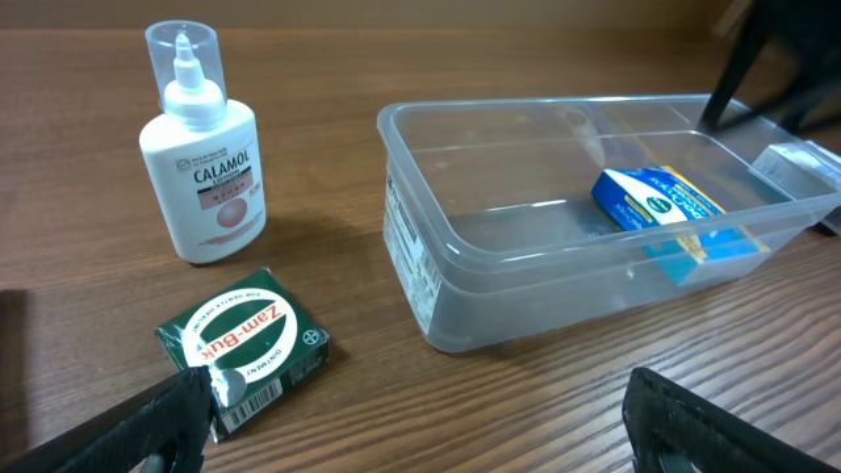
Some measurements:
After spinning the image a half circle, would the green pack lie left or right of centre?
A: right
B: left
A: right
If this photo were printed on thin paper and viewed from the front, which side would the green pack be on, right or left?
A: right
B: left
B: left
